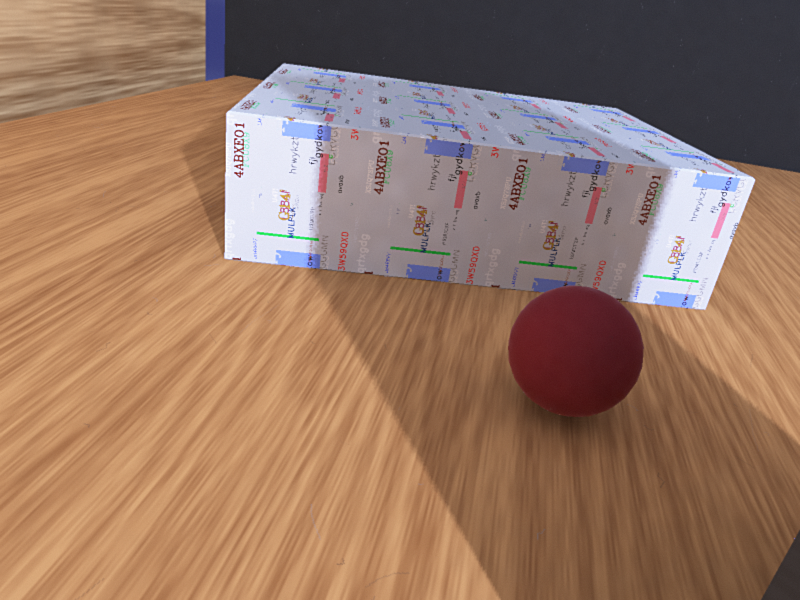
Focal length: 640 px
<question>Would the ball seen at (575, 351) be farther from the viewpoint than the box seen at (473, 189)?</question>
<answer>no</answer>
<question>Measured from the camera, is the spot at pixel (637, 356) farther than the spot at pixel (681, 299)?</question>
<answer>no</answer>
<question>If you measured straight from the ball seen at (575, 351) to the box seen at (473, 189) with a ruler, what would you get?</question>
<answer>roughly 10.4 centimetres</answer>
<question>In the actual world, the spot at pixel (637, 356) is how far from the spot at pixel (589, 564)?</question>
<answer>roughly 6.1 centimetres</answer>
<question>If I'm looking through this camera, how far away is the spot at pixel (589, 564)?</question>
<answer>roughly 14.5 centimetres</answer>
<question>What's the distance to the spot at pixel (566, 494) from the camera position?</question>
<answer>roughly 16.5 centimetres</answer>
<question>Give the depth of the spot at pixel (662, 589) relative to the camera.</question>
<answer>roughly 14.2 centimetres</answer>
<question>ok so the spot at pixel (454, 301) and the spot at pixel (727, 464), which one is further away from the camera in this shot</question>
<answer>the spot at pixel (454, 301)</answer>
